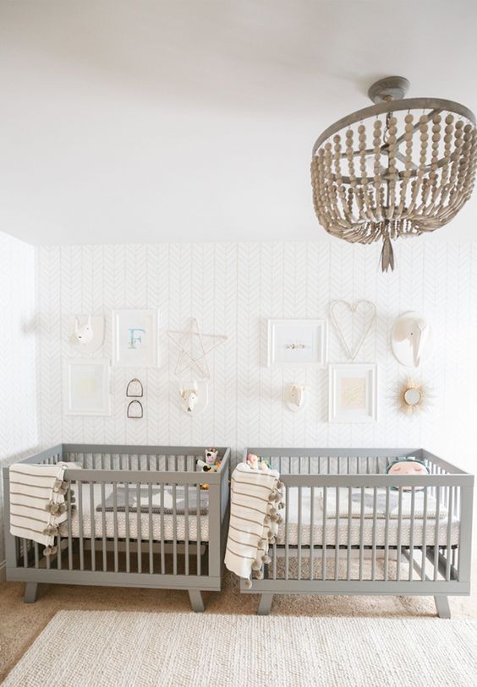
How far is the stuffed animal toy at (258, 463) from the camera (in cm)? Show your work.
Endpoints: (245, 459), (269, 467)
Physical size ≈ 16.0 cm
Size in the image = sqrt((269 - 245)^2 + (467 - 459)^2) = 25 px
Focal length ≈ 420 px
Distance = focal length * physical size / size in the image = 420 * 16.0 / 25 = 268.8 cm
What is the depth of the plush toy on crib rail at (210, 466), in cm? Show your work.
Endpoints: (218, 450), (199, 487)
Physical size ≈ 29.1 cm
Size in the image = sqrt((218 - 199)^2 + (487 - 450)^2) = 42 px
Distance = focal length * physical size / size in the image = 420 * 29.1 / 42 = 291.0 cm
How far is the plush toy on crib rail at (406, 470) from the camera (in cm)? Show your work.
Endpoints: (387, 471), (429, 471)
Physical size ≈ 29.8 cm
Size in the image = 429 - 387 = 42 px
Distance = focal length * physical size / size in the image = 420 * 29.8 / 42 = 298.0 cm
